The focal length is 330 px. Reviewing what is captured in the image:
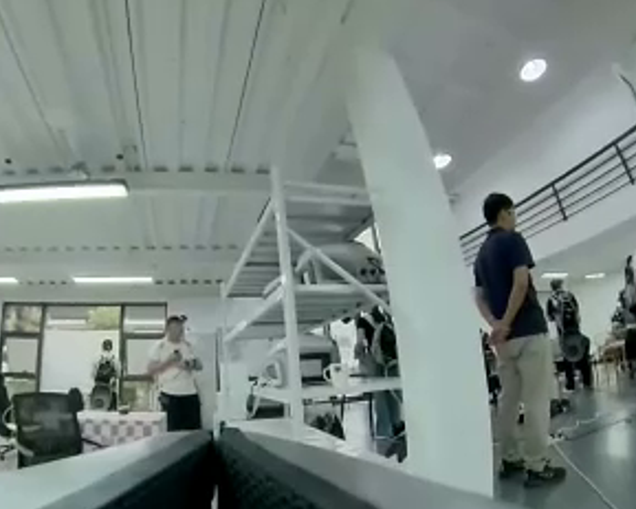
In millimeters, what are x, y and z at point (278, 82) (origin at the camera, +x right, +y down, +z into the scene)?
(-215, -1136, 2083)

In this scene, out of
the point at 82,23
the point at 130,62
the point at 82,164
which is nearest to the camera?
the point at 82,23

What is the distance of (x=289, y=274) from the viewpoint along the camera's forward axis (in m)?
1.31

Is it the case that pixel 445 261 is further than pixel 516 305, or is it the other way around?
pixel 516 305

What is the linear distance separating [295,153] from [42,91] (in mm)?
2024

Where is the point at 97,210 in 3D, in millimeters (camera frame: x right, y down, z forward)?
(-2344, -512, 3059)

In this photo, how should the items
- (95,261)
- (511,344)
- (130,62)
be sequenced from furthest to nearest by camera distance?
(95,261) → (511,344) → (130,62)

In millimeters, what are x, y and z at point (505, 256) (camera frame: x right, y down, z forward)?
(1184, 7, 2104)

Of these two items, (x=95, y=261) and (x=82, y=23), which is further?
(x=95, y=261)

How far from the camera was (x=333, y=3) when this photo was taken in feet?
5.32

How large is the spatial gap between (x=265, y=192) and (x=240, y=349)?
136.55 inches

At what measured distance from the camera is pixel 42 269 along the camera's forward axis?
3.55 metres

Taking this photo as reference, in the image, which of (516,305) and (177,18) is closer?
(177,18)

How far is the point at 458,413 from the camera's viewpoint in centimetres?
114.0

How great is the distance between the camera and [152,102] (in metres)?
1.95

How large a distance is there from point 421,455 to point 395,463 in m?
0.42

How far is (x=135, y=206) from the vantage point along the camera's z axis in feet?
10.32

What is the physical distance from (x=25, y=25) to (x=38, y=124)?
86.5 centimetres

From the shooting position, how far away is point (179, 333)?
10.823ft

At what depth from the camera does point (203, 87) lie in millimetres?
1958

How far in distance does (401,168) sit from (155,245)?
3786mm

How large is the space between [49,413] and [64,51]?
7.727 feet

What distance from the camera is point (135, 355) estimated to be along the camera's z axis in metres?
3.93
